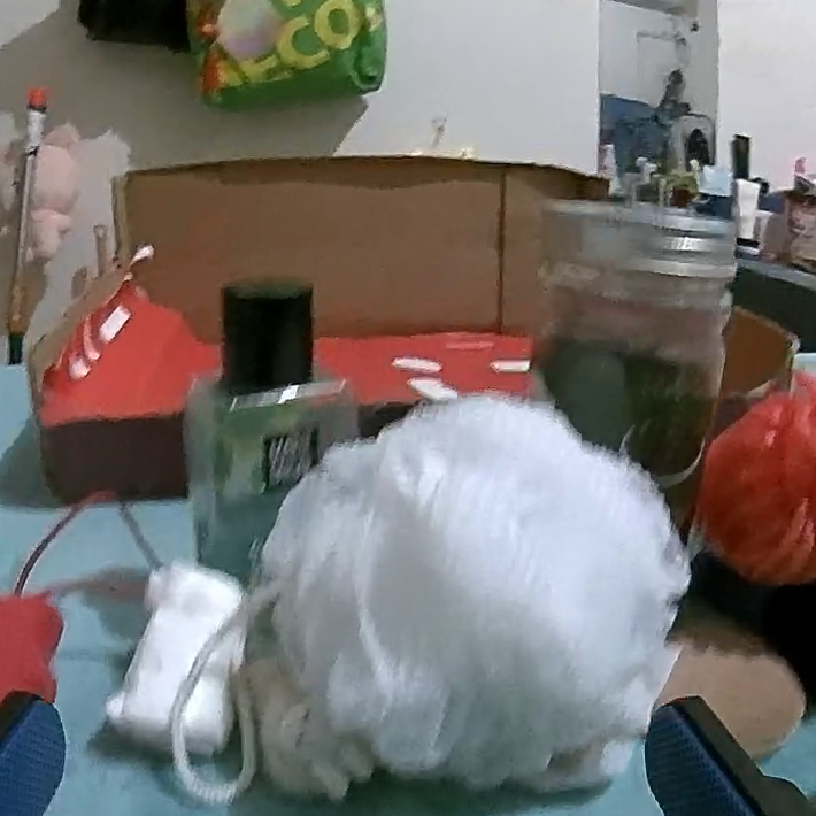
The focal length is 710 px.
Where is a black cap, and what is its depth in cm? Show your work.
Location: (263, 313)
Edge pixels: (267, 281), (267, 390)
Apparent size = 390 - 281 = 109 px
Real size: about 2.9 cm
Distance = focal length * real size / apparent size = 710 * 2.9 / 109 = 18.9 cm
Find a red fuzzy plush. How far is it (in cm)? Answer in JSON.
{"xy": [800, 474], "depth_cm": 16.5}
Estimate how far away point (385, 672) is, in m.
0.125
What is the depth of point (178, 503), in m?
0.292
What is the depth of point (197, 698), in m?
0.163
